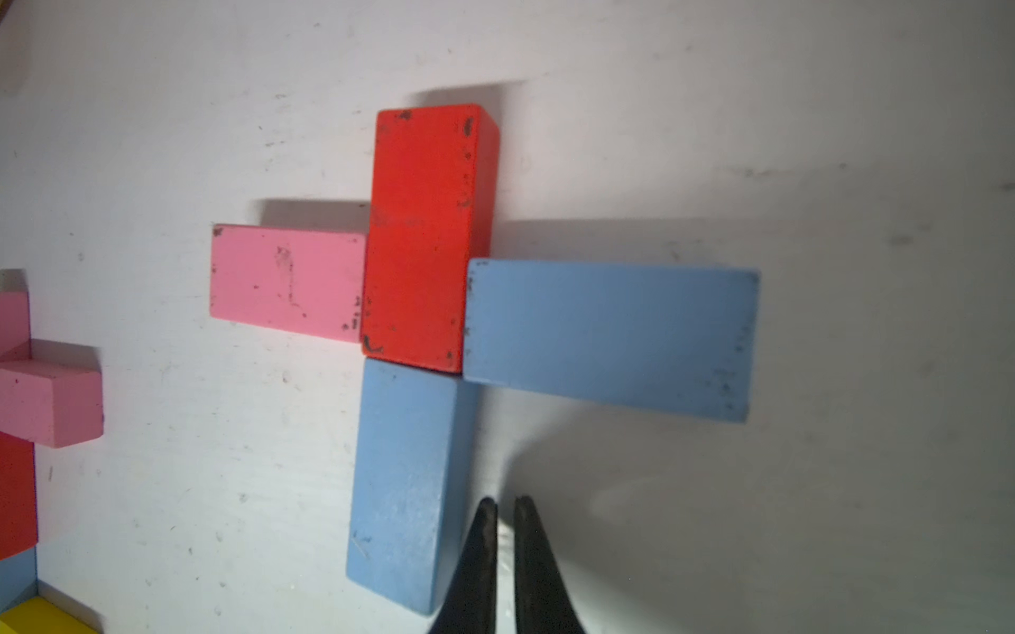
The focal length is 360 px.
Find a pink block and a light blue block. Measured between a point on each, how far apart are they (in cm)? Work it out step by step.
Pink block: at (287, 276), depth: about 10.3 cm
Light blue block: at (604, 333), depth: about 7.6 cm
Gap in the image plane: about 8.6 cm
Depth gap = 10.3 - 7.6 = 2.7 cm
Distance = sqrt(gap in the image plane^2 + depth gap^2) = sqrt(8.6^2 + 2.7^2) = 9.0 cm
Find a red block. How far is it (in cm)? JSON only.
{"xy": [439, 146], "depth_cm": 8.6}
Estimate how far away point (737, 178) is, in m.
0.08
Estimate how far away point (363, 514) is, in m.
0.10
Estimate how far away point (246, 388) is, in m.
0.13
